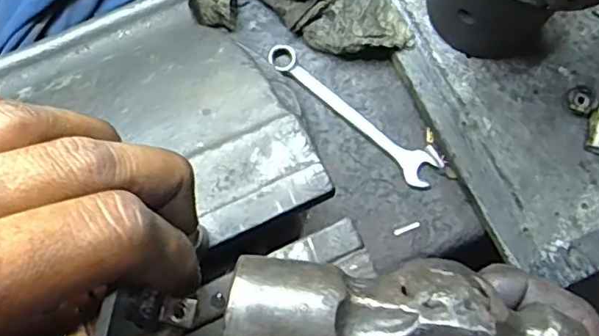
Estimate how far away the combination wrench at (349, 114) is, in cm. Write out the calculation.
Edge pixels: (271, 48), (429, 185)
Actual size across the line of sight ≈ 20.7 cm
Size in pixels = √((429 - 271)² + (185 - 48)²) = 209 px
Focal length ≈ 570 px
Depth = focal length · actual size / size in pixels = 570 · 20.7 / 209 = 56.5 cm
